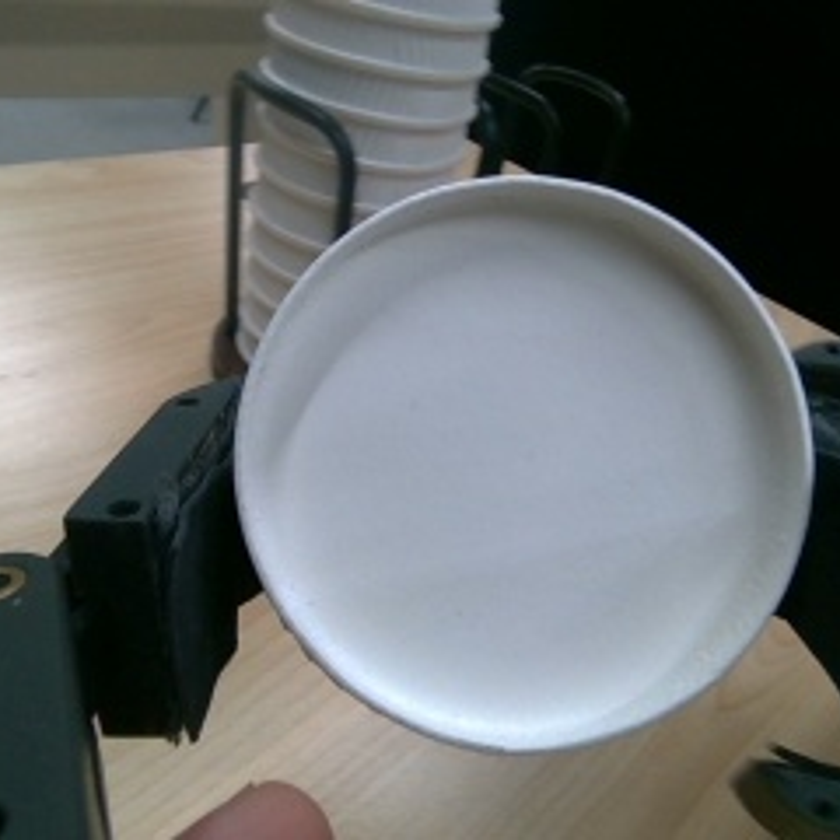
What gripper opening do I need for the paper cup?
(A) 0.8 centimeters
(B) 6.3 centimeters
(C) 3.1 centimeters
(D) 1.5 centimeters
B

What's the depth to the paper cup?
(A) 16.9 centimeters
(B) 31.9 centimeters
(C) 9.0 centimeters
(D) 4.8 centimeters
C

